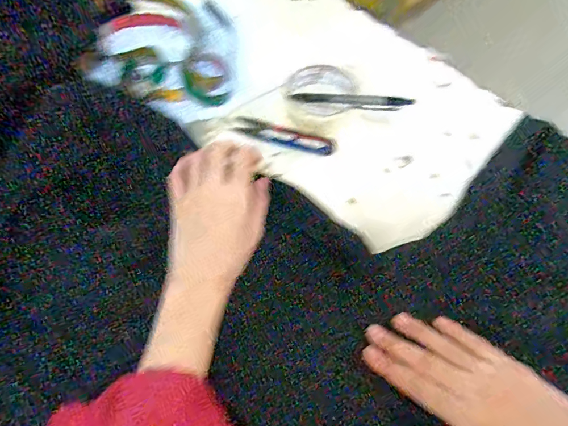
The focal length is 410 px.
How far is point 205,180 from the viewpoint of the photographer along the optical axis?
34.8cm

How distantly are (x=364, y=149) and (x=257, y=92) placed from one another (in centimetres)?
14.4

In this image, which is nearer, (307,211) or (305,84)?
(307,211)

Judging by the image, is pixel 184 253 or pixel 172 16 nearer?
pixel 184 253

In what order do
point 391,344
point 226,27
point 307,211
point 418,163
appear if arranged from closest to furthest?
1. point 391,344
2. point 307,211
3. point 418,163
4. point 226,27

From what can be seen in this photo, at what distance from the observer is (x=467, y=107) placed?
456 mm

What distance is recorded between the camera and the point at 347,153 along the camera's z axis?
0.431 m

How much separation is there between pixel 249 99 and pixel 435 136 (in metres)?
0.211

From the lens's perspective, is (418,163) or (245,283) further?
(418,163)

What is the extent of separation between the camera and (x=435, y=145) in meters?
0.434

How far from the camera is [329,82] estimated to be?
18.24 inches

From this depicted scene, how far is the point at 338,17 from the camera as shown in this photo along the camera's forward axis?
0.531 m

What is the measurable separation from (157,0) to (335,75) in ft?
0.879

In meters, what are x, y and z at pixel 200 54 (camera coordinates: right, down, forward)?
(-0.101, -0.191, 0.493)

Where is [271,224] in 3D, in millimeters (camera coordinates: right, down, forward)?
(-11, 10, 373)

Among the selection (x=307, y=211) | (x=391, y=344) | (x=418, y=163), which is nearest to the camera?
(x=391, y=344)

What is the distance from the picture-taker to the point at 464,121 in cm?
44.9

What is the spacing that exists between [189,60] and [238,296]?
0.978 feet

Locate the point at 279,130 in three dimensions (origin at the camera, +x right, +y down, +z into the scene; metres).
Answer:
(-0.005, -0.090, 0.449)

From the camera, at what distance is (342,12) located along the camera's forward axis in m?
0.538

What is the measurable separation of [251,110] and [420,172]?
7.77 inches

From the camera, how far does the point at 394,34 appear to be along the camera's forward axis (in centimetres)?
51.1

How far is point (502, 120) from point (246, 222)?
0.977 feet
